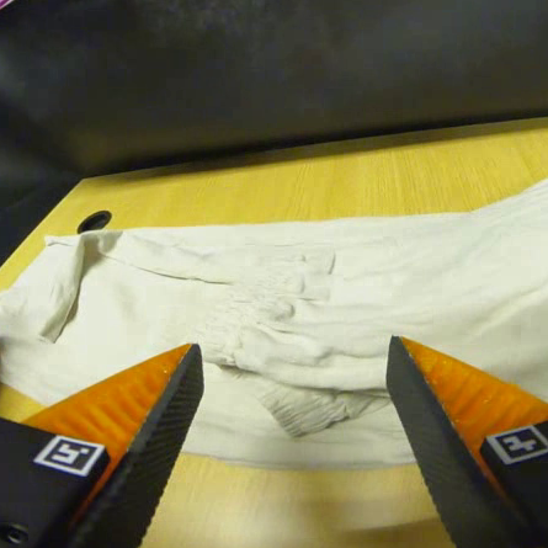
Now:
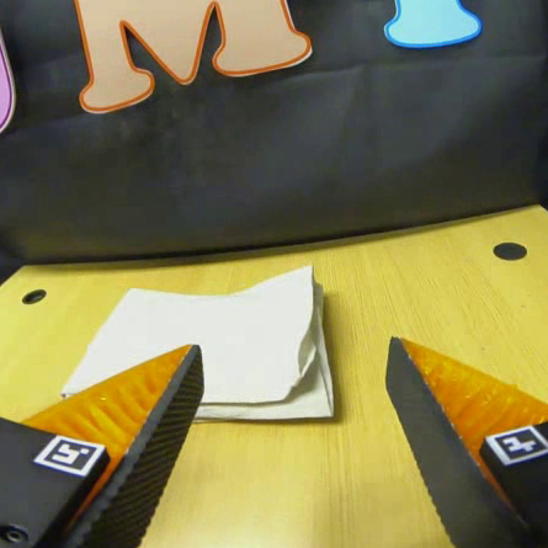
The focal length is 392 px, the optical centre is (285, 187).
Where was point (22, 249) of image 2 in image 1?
[76, 156]
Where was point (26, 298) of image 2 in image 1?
[85, 224]
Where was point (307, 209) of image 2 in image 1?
[504, 78]
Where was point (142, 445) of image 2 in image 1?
on the gripper
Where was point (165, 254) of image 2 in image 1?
[288, 146]
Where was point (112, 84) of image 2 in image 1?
out of view
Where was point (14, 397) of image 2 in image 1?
hidden
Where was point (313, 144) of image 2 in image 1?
out of view
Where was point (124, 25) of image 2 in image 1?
out of view
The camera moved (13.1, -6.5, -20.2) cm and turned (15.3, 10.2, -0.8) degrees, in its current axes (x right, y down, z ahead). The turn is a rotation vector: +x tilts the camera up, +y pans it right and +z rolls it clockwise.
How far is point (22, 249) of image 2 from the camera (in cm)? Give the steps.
In image 1: (76, 156)
Lens distortion: too large to triangulate
Depth ≈ 64.3 cm
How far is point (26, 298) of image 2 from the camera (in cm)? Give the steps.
In image 1: (85, 224)
Lens distortion: too large to triangulate
Depth ≈ 55.6 cm
